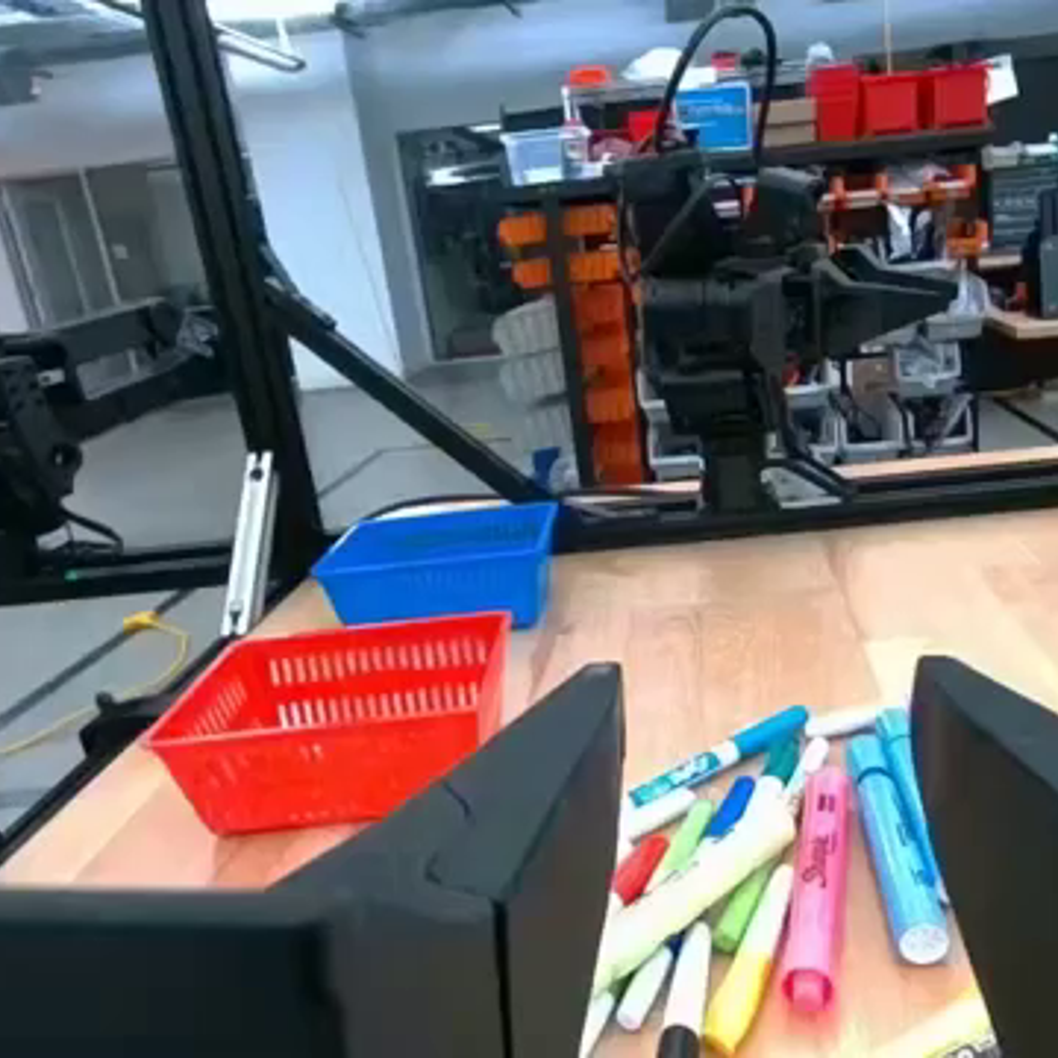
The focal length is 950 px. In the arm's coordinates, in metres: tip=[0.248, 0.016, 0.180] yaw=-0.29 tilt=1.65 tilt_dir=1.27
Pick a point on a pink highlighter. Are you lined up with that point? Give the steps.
Pink highlighter: at (812, 950)
Going straight down, the gripper lands: below the image
Gap right in the image ≈ 0.016 m
Gap up in the image ≈ 0.161 m
Image right, in the arm's axes = (cos(yaw), sin(yaw)) = (cos(-0.29), sin(-0.29)) = (0.958, -0.286)
Image up, in the arm's axes = (-sin(yaw), cos(yaw)) = (0.286, 0.958)
Move = gap right × image right + gap up × image up = 0.016 × (0.958, -0.286) + 0.161 × (0.286, 0.958) = (0.061, 0.150) m
Goal = tip + move = (0.248, 0.016) + (0.061, 0.150) = (0.309, 0.166) m
Distance to move = √(0.061² + 0.150²) = 0.162 m
Lined up (within 0.02 m)? 0.162 ≥ 0.02, so no
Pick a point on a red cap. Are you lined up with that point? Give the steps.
Red cap: at (636, 877)
Going straight down, the gripper lands: below the image
Gap right in the image ≈ -0.046 m
Gap up in the image ≈ 0.216 m
Image right, in the arm's axes = (cos(yaw), sin(yaw)) = (cos(-0.29), sin(-0.29)) = (0.958, -0.286)
Image up, in the arm's axes = (-sin(yaw), cos(yaw)) = (0.286, 0.958)
Move = gap right × image right + gap up × image up = -0.046 × (0.958, -0.286) + 0.216 × (0.286, 0.958) = (0.018, 0.220) m
Goal = tip + move = (0.248, 0.016) + (0.018, 0.220) = (0.266, 0.236) m
Distance to move = √(0.018² + 0.220²) = 0.221 m
Lined up (within 0.02 m)? 0.221 ≥ 0.02, so no
